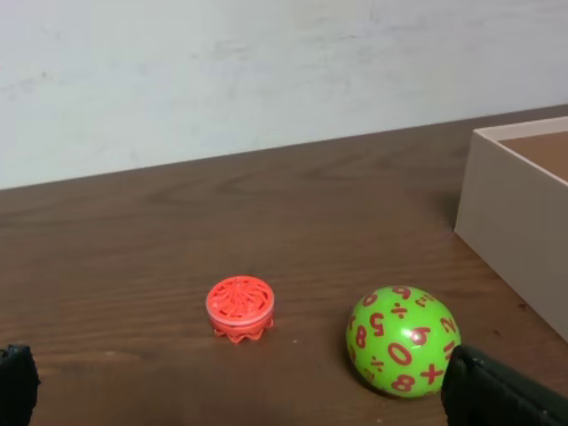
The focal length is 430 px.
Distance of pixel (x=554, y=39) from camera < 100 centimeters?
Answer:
yes
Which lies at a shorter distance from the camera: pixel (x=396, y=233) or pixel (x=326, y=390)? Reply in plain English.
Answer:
It looks like pixel (x=326, y=390) is nearer.
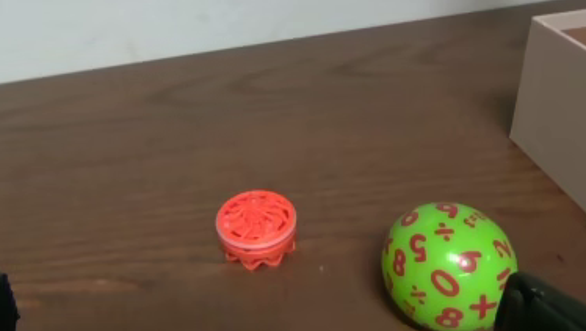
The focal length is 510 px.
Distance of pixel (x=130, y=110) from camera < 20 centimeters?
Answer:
no
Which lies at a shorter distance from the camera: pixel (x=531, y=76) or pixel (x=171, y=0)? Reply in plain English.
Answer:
It looks like pixel (x=531, y=76) is nearer.
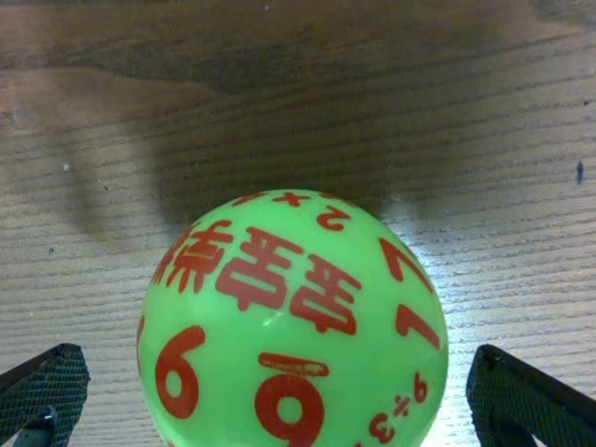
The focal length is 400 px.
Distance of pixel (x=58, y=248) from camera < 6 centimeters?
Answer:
no
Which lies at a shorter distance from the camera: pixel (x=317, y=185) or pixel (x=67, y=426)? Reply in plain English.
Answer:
It looks like pixel (x=67, y=426) is nearer.
